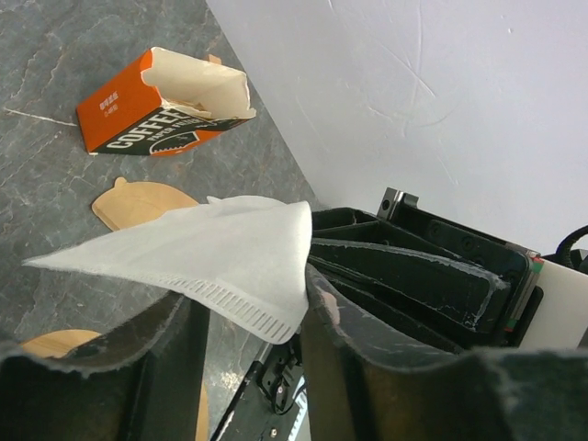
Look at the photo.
how far forward must the claw go to be level with the open orange coffee-filter box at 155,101
(Unit: cm) No need to be exact. Leave out the unit.
22
how much to nudge the hand left or right for the loose brown filter at 137,202
(Unit: cm) No need to be exact. Leave out the unit. Count right as positive.
-13
How far is the loose brown filter at 137,202 beyond where the jaws currently end, along the gripper axis in cm? No need to be exact. Leave out the unit.
23
Are the gripper fingertips closer than 4.2 centimetres to the white paper coffee filter at 210,253? Yes or no?
Yes.
